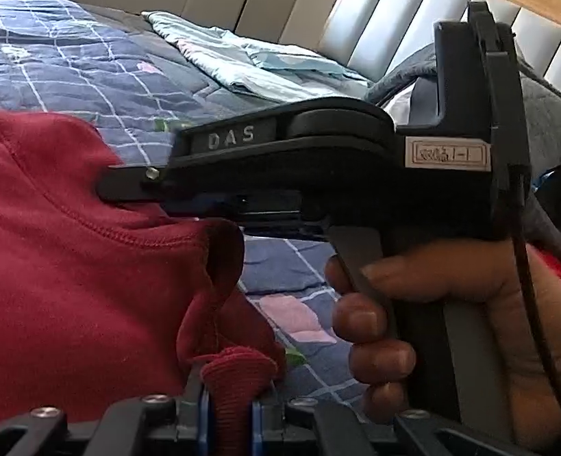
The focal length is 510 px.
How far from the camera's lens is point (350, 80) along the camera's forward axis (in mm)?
1201

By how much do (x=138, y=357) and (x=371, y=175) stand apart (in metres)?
0.099

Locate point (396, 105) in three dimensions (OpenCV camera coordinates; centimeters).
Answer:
(18.7, -19.6, 78.6)

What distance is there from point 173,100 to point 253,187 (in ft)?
1.316

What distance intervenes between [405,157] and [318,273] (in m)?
0.178

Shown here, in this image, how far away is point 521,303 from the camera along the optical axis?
0.177m

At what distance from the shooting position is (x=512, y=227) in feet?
0.561

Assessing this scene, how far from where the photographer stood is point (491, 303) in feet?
0.599

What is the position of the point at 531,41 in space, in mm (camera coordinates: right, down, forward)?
(710, -526, 1234)

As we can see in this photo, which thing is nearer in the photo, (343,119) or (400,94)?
(343,119)

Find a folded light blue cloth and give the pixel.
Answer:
(259,62)

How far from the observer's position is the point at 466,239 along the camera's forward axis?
18.2 cm

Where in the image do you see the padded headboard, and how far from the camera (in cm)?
(412, 20), 149.8 cm

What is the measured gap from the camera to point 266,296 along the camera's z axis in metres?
0.288

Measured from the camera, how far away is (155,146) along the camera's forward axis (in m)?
0.409

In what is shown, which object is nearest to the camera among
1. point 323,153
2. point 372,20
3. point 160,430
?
point 160,430

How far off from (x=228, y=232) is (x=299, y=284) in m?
0.118

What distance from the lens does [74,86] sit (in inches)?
18.07

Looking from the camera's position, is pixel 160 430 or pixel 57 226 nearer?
pixel 160 430
